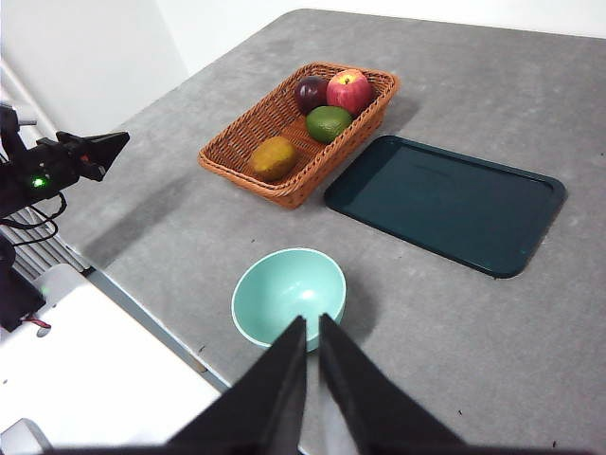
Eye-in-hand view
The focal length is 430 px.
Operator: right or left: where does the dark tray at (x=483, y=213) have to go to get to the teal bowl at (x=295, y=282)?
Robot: Left
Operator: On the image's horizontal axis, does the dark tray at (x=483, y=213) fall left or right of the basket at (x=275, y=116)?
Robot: Right
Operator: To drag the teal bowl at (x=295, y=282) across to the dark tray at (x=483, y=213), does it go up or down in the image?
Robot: Up
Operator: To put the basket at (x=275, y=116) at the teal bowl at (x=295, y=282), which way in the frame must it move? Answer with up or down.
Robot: Down
